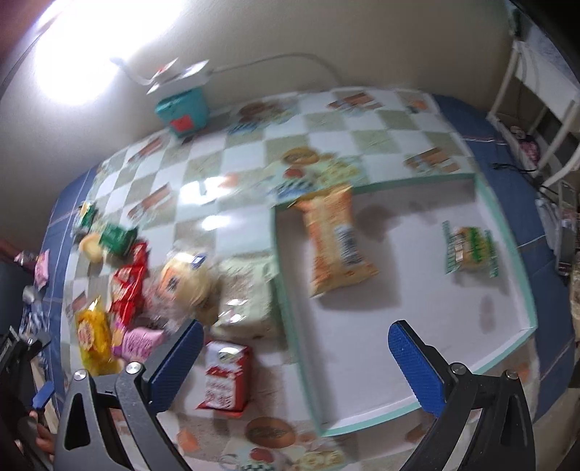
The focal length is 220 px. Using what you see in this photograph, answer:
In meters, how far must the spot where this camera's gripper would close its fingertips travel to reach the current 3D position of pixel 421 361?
0.077

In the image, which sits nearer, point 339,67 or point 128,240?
point 128,240

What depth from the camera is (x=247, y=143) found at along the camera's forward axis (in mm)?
313

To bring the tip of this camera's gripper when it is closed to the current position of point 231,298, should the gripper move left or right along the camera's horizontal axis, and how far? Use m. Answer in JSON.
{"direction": "left", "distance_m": 0.062}

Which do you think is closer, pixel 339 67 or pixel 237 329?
pixel 237 329

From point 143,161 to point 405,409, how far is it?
1.825 ft

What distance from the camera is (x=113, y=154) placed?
15.04 inches

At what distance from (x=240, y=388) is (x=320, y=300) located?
115 millimetres

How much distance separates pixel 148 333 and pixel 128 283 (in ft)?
0.219

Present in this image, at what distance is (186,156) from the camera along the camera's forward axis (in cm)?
32.4

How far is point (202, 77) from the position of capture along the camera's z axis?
0.820 ft

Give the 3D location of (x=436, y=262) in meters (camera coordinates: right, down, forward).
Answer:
(0.160, 0.008, 0.214)

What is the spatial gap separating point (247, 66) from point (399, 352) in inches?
18.46

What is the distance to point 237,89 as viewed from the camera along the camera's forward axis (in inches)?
13.39

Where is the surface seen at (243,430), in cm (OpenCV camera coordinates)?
(-5.2, 18.1, 17.4)

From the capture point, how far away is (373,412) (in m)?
0.167

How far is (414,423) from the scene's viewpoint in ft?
0.509

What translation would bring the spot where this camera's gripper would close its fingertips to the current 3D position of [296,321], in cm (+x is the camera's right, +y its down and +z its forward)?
(0.2, 2.7, 8.1)

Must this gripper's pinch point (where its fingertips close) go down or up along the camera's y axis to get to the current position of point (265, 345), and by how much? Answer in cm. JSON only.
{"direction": "down", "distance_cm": 5.3}

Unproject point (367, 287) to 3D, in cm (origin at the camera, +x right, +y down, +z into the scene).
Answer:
(7.4, 3.2, 21.5)

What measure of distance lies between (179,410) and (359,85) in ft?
2.025

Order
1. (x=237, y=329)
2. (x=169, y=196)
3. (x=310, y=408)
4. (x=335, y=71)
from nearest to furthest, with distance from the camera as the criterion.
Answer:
(x=310, y=408), (x=237, y=329), (x=169, y=196), (x=335, y=71)

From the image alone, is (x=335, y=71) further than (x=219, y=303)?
Yes

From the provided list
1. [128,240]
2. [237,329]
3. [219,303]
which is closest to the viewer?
[237,329]

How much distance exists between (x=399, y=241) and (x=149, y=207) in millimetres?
355

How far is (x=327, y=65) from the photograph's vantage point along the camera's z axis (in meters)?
0.309

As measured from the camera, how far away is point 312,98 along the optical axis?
0.340m
